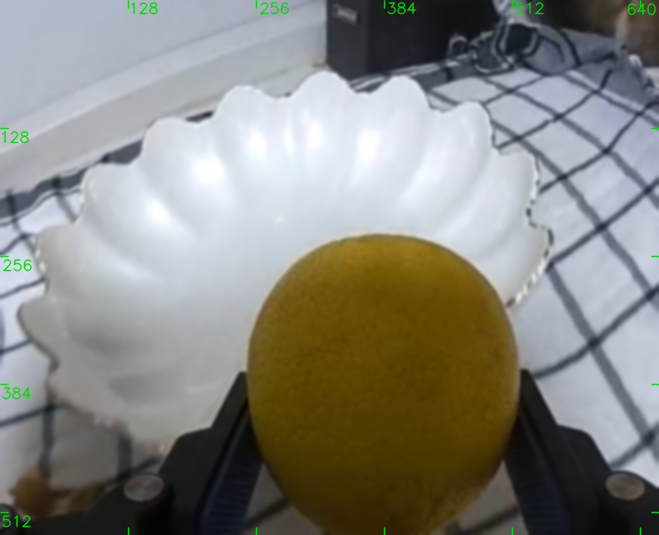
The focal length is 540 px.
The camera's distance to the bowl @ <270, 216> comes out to thirty-seven centimetres.
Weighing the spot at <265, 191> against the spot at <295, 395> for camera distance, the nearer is the spot at <295, 395>.
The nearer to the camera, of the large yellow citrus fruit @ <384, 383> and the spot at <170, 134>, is the large yellow citrus fruit @ <384, 383>.
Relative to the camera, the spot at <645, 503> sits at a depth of six centimetres.
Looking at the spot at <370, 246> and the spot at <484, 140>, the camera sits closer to the spot at <370, 246>.
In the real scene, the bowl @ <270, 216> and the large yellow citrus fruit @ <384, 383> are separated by twenty-nine centimetres, point to point.
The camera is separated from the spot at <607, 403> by twenty-three centimetres.
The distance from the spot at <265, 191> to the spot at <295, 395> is thirty centimetres.
